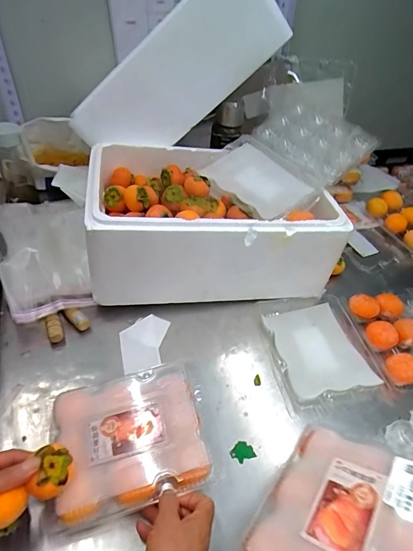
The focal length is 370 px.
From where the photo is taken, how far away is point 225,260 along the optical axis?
65.1 centimetres

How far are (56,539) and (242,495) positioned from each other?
239 millimetres

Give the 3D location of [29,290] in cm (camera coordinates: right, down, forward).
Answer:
(-32.3, 2.8, 67.3)

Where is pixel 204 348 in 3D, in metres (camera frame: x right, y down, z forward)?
(-0.004, 0.134, 0.677)

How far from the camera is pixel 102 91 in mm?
740

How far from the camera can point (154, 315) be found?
69.9cm

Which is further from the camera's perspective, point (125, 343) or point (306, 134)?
point (306, 134)

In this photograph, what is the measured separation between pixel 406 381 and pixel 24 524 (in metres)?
0.59

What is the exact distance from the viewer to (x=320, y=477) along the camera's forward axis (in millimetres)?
414

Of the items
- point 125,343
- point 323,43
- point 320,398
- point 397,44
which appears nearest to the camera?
point 320,398

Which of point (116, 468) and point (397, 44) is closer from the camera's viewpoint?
point (116, 468)

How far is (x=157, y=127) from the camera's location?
1.05 metres

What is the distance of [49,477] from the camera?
40.7 centimetres

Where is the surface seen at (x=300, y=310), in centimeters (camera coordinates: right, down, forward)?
(18.6, 6.9, 73.3)

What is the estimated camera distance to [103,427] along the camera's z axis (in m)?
0.48

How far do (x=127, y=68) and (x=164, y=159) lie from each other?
0.18m

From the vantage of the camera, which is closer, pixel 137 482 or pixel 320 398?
pixel 137 482

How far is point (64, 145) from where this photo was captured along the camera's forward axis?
0.97 m

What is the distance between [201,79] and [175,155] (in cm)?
30.1

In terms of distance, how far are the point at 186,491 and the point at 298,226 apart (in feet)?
1.43

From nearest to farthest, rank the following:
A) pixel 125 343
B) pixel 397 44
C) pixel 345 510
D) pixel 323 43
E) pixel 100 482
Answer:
pixel 345 510 → pixel 100 482 → pixel 125 343 → pixel 323 43 → pixel 397 44

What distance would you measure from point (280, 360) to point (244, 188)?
337 mm

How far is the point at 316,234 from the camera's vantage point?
2.133 feet
